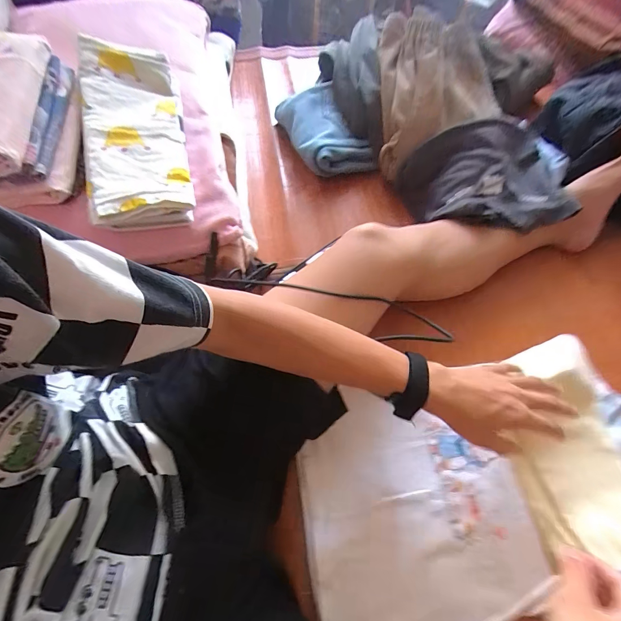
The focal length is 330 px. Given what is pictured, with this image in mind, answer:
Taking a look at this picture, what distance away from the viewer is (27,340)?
0.724 ft

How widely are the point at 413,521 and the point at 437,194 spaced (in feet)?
1.779

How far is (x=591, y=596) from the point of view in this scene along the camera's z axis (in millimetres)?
275

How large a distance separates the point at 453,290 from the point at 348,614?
46.1cm

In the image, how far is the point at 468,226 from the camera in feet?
1.782

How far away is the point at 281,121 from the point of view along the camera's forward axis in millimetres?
766

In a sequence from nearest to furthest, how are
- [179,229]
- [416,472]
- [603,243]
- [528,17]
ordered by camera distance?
[416,472] < [179,229] < [603,243] < [528,17]

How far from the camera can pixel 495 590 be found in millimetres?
377

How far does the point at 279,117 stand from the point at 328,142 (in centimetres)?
18.2

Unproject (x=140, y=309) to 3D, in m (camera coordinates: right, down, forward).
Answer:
(-0.128, -0.001, 0.249)

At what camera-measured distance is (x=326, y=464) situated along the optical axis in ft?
1.472

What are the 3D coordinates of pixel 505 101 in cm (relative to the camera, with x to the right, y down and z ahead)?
(48.6, -51.9, 82.4)

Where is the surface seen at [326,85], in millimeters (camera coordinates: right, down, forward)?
(38, -508, 751)

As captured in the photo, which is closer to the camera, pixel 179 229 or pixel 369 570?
pixel 369 570

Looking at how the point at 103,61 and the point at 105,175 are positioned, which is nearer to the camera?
the point at 105,175

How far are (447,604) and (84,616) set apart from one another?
14.55 inches

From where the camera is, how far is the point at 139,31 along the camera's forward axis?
0.714m

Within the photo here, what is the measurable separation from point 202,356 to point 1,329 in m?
0.213

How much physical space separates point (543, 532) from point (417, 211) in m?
0.543

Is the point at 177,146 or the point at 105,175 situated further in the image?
the point at 177,146

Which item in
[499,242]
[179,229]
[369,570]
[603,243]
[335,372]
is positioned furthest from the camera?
[603,243]

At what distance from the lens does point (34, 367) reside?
255 millimetres

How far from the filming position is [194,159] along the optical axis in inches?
21.42
